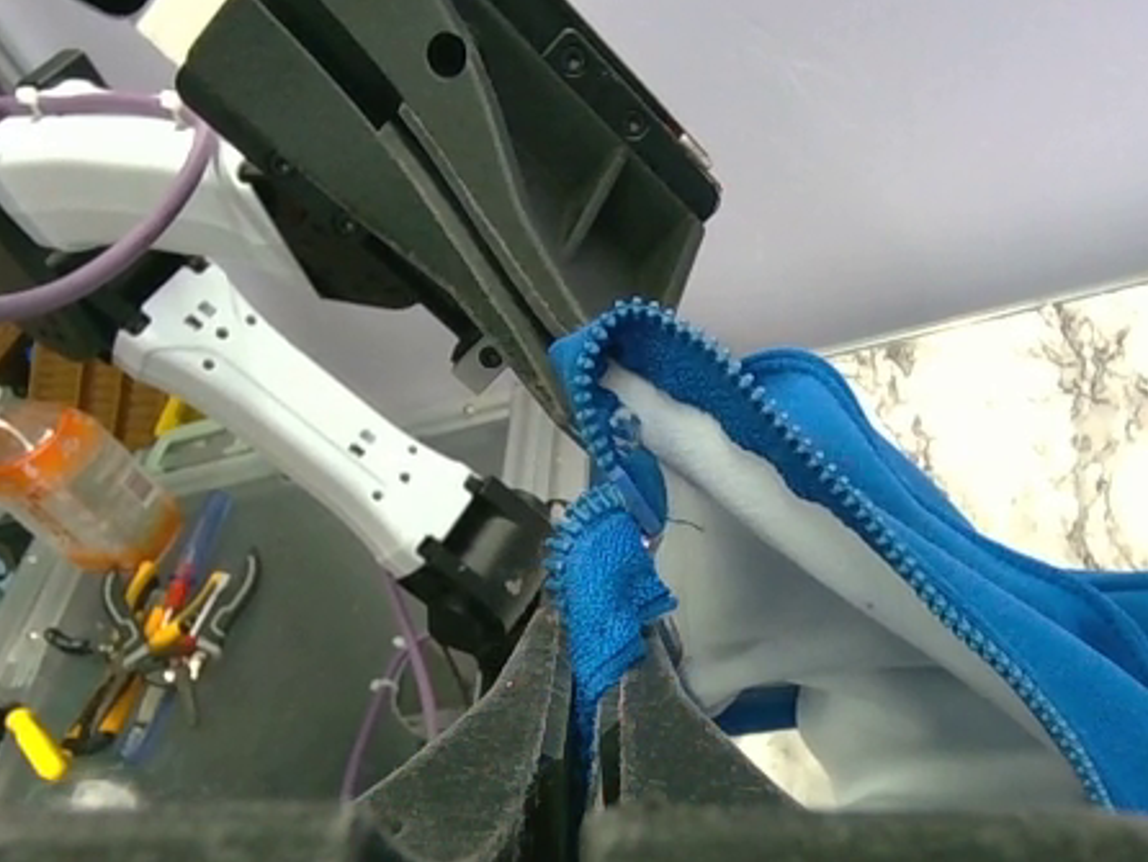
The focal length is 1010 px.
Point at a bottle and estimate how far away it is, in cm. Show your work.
Pixel: (47, 459)
Edge pixels: (17, 515), (97, 425)
Apparent size = sqrt((97 - 17)^2 + (515 - 425)^2) = 120 px
Physical size: about 9.6 cm
Distance = focal length * physical size / apparent size = 1010 * 9.6 / 120 = 80.8 cm
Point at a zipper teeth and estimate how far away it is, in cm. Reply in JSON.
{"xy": [577, 400], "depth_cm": 15.3}
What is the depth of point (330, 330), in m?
0.835
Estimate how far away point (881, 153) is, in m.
0.707
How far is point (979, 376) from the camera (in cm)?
72.4
